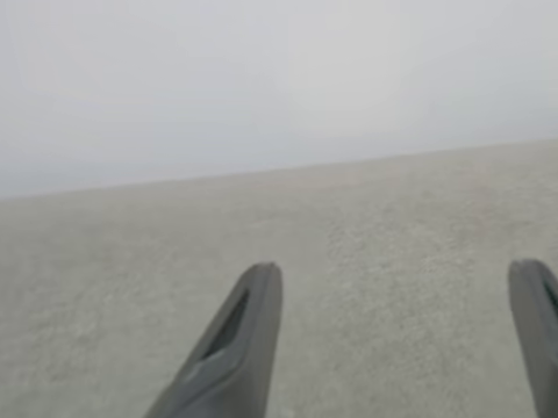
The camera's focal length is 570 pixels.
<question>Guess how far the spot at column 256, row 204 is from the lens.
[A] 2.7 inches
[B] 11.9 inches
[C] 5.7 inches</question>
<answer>B</answer>
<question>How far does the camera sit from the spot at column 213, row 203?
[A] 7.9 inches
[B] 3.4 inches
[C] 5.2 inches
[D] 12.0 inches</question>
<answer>D</answer>
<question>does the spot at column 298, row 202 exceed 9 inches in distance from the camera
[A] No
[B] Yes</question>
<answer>B</answer>
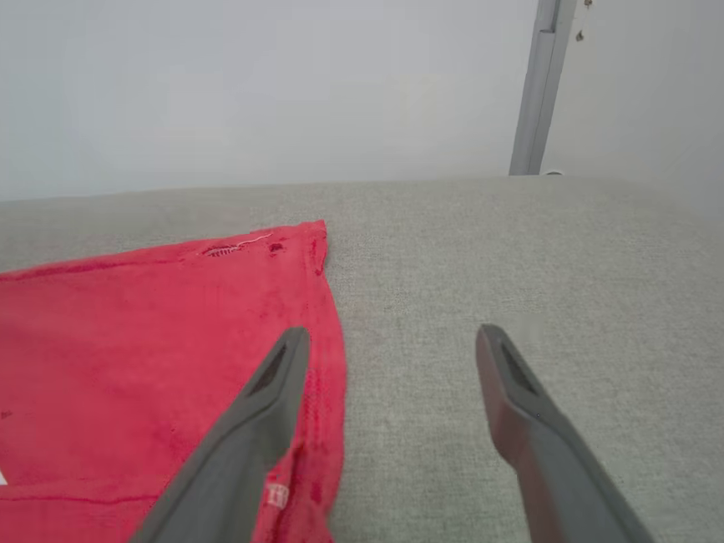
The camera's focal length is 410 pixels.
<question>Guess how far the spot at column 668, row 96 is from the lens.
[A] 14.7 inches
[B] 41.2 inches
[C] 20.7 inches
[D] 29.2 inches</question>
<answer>C</answer>
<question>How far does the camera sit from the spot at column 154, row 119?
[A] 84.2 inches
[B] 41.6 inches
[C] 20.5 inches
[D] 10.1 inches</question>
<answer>C</answer>
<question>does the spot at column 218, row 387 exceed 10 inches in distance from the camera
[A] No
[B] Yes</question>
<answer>A</answer>
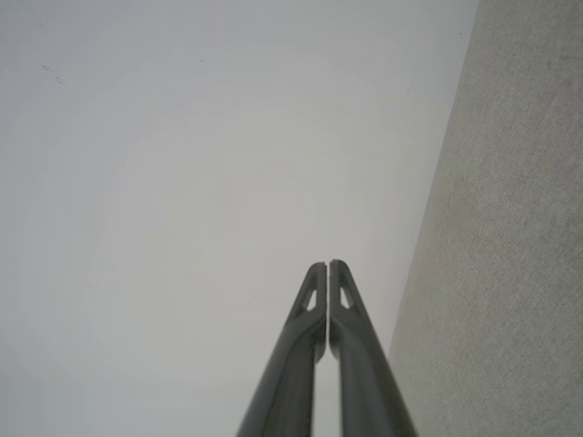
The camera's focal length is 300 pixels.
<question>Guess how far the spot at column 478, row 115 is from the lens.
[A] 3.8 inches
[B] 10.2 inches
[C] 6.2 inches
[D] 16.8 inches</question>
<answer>B</answer>
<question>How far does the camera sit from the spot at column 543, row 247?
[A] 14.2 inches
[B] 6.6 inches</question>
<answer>B</answer>
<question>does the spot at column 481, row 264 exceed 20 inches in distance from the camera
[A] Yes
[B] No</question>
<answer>B</answer>
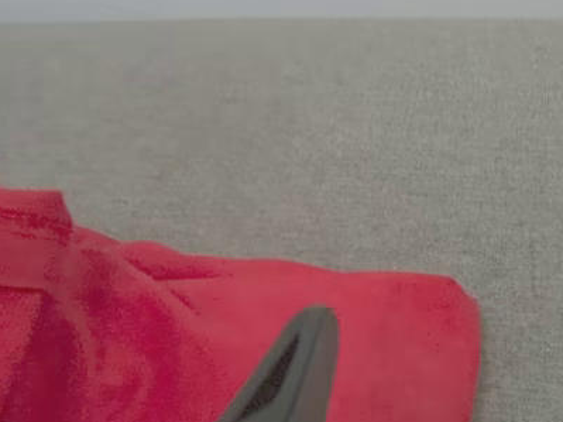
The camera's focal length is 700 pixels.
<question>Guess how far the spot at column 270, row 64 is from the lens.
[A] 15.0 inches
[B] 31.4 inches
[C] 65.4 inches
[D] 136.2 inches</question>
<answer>A</answer>
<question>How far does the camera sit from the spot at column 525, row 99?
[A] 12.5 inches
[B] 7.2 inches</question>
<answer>A</answer>
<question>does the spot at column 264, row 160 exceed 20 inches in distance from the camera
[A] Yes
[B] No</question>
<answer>B</answer>
